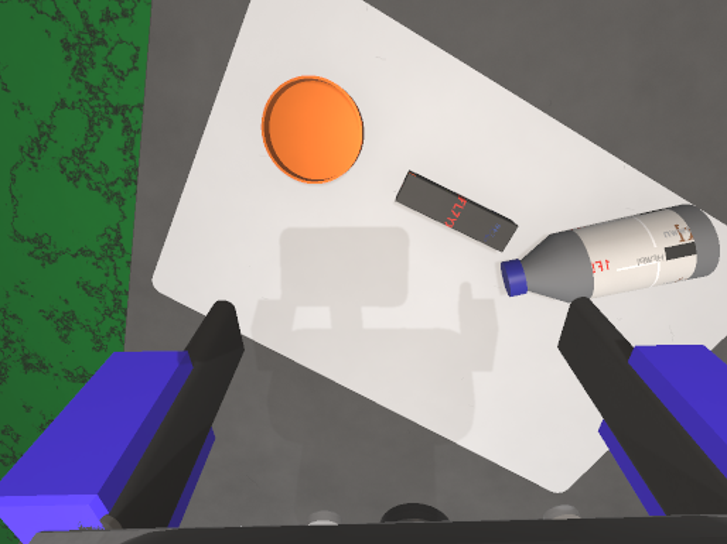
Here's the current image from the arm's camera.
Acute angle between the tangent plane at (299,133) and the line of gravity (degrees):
90 deg
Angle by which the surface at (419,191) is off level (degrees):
0 deg
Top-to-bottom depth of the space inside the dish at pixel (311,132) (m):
0.012 m
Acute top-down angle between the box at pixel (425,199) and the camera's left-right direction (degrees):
24 deg
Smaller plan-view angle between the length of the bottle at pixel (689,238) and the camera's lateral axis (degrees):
16 deg
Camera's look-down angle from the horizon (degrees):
68 deg
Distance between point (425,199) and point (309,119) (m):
0.117 m
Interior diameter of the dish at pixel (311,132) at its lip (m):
0.078 m
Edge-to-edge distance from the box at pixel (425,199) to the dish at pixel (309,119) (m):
0.043 m
